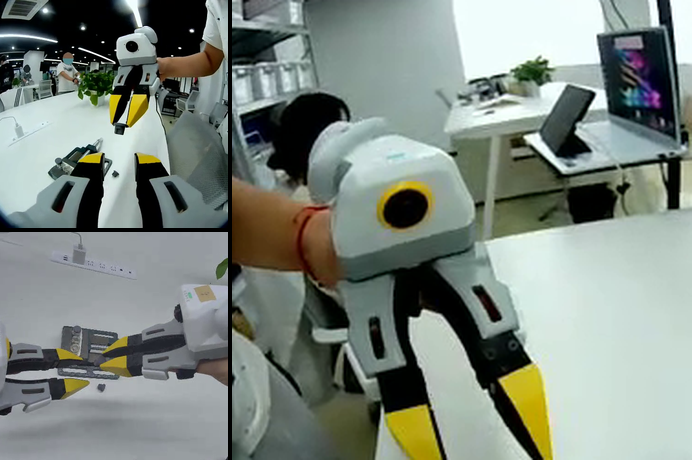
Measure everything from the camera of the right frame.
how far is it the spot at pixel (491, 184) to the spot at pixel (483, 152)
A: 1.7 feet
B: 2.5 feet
B: 2.5 feet
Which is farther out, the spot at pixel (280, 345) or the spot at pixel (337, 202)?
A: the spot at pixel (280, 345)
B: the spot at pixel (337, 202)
A: the spot at pixel (280, 345)
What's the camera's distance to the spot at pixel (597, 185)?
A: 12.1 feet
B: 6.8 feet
B: 6.8 feet
